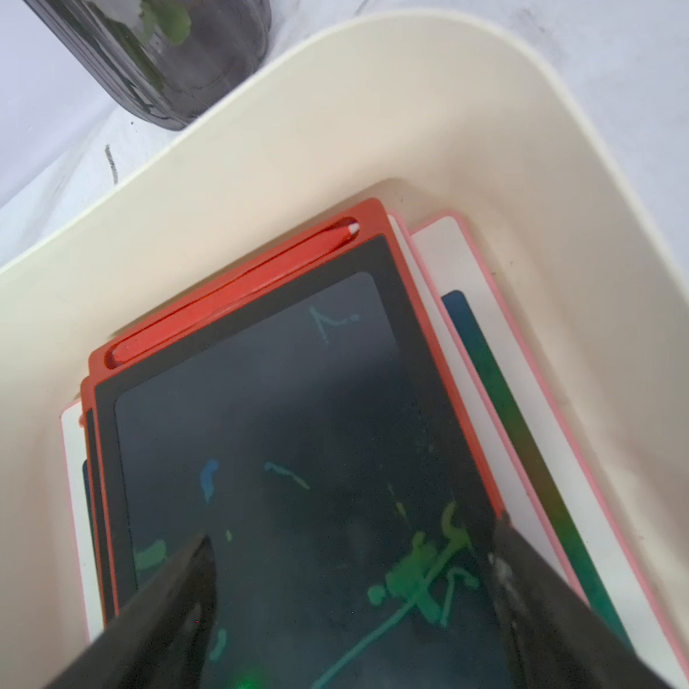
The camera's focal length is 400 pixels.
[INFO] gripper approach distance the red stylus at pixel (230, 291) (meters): 0.090
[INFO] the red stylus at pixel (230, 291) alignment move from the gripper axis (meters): 0.050 left, 0.028 up
